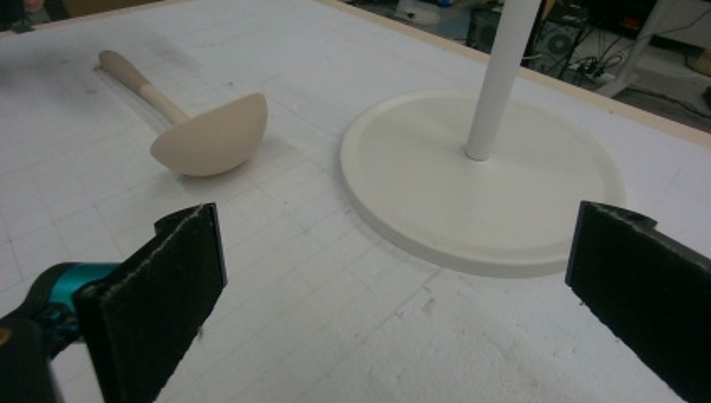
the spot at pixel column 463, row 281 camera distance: 210 mm
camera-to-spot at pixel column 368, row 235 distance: 233 mm
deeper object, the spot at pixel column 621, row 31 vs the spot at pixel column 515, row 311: The spot at pixel column 621, row 31
